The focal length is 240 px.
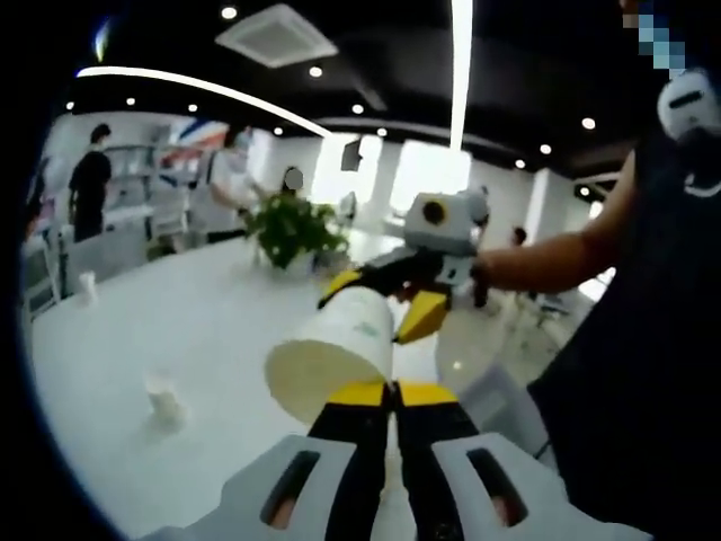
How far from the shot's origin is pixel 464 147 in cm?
470.0

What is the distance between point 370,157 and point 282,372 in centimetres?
598.2

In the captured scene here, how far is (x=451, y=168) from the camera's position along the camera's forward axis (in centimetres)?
490.4

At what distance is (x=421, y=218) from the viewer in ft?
0.793

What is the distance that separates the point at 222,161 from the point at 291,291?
1.357m

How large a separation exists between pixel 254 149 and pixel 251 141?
8.91 inches

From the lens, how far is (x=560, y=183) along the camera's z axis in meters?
3.768

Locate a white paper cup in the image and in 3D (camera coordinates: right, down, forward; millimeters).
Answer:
(338, 349), at (-20, 31, 97)

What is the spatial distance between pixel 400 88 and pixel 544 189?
11.210 feet

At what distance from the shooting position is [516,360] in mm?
2034

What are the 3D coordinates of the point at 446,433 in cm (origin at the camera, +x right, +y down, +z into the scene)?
(2.1, 5.3, 6.8)

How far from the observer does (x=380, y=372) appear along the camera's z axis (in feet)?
0.324

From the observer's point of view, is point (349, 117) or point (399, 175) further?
point (399, 175)

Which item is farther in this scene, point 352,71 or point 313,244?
point 352,71

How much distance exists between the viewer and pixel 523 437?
23.1 cm

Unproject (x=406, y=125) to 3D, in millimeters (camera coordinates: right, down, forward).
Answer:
(397, -2980, 4042)

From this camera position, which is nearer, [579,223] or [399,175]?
[579,223]

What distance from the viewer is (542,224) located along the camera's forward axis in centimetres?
409.3

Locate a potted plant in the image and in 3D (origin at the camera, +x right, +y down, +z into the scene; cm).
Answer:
(291, 231), at (-30.6, -14.8, 72.6)
